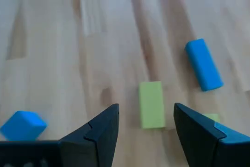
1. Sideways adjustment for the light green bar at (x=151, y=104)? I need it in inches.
0.5 inches right
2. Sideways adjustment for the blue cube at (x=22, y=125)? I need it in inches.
5.6 inches left
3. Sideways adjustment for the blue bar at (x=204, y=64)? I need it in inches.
3.5 inches right
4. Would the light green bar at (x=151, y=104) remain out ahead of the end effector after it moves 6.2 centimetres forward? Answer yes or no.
Yes
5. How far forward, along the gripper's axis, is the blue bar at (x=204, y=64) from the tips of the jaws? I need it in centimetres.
10.8 centimetres
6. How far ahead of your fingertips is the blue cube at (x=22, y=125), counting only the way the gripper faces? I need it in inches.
2.0 inches
